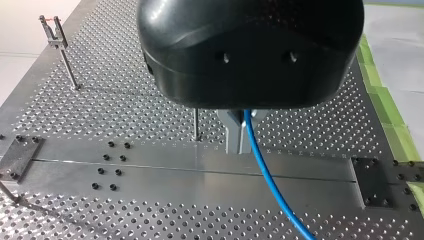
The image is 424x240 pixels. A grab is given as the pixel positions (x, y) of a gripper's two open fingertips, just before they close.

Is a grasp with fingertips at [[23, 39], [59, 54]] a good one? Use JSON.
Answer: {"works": false, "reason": "misses"}

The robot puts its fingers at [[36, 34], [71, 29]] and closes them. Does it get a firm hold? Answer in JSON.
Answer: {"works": true}

